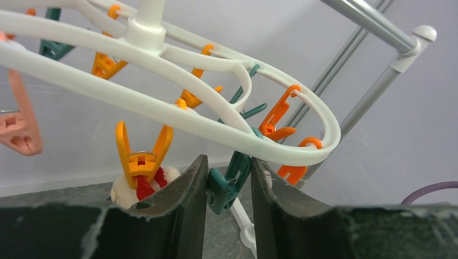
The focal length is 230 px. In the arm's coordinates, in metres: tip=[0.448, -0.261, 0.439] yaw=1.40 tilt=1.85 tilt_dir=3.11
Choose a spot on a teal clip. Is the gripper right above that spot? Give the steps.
Teal clip: at (224, 185)
Spot straight below the gripper: (229, 159)
Offset right in the picture ≈ 0.000 m
Offset up in the picture ≈ -0.018 m
Picture right, in the arm's axes = (cos(yaw), sin(yaw)) = (cos(1.40), sin(1.40)) = (0.170, 0.985)
Picture up, in the arm's axes = (-sin(yaw), cos(yaw)) = (-0.985, 0.170)
Move = offset right · picture right + offset up · picture up = 0.000 · (0.170, 0.985) + (-0.018) · (-0.985, 0.170) = (0.018, -0.003) m
Goal = tip + move = (0.448, -0.261) + (0.018, -0.003) = (0.466, -0.264) m
Length of the move = √(0.018² + (-0.003)²) = 0.018 m
Lined up (within 0.02 m)? 0.018 < 0.02, so yes
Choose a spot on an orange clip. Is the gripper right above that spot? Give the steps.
Orange clip: at (296, 171)
Spot straight below the gripper: (229, 159)
Offset right in the picture ≈ 0.041 m
Offset up in the picture ≈ -0.005 m
Picture right, in the arm's axes = (cos(yaw), sin(yaw)) = (cos(1.40), sin(1.40)) = (0.170, 0.985)
Picture up, in the arm's axes = (-sin(yaw), cos(yaw)) = (-0.985, 0.170)
Move = offset right · picture right + offset up · picture up = 0.041 · (0.170, 0.985) + (-0.005) · (-0.985, 0.170) = (0.012, 0.040) m
Goal = tip + move = (0.448, -0.261) + (0.012, 0.040) = (0.460, -0.221) m
Length of the move = √(0.012² + 0.040²) = 0.042 m
Lined up (within 0.02 m)? 0.042 ≥ 0.02, so no
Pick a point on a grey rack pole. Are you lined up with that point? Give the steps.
Grey rack pole: at (357, 10)
Spot straight below the gripper: (229, 159)
Offset right in the picture ≈ 0.077 m
Offset up in the picture ≈ 0.126 m
Picture right, in the arm's axes = (cos(yaw), sin(yaw)) = (cos(1.40), sin(1.40)) = (0.170, 0.985)
Picture up, in the arm's axes = (-sin(yaw), cos(yaw)) = (-0.985, 0.170)
Move = offset right · picture right + offset up · picture up = 0.077 · (0.170, 0.985) + 0.126 · (-0.985, 0.170) = (-0.111, 0.097) m
Goal = tip + move = (0.448, -0.261) + (-0.111, 0.097) = (0.337, -0.164) m
Length of the move = √((-0.111)² + 0.097²) = 0.147 m
Lined up (within 0.02 m)? 0.147 ≥ 0.02, so no
